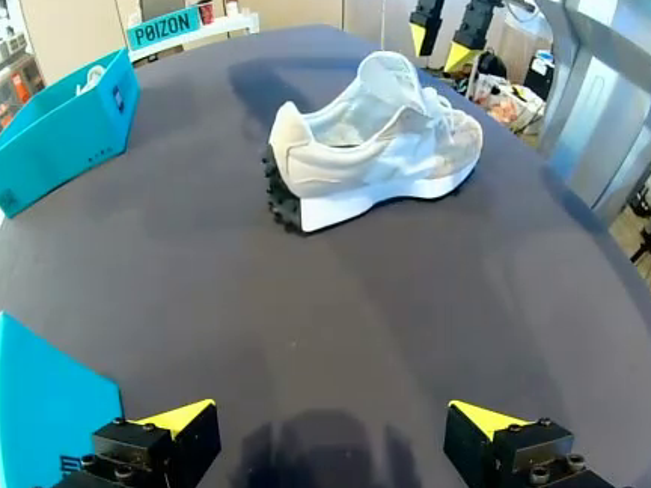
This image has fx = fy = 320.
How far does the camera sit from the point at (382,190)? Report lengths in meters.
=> 0.325 m.
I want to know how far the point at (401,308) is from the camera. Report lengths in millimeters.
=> 271 mm.
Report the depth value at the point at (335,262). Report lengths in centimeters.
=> 30.3 cm.
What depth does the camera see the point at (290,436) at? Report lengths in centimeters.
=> 20.4 cm.
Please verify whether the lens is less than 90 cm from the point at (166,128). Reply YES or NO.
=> YES.
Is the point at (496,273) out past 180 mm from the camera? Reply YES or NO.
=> YES.
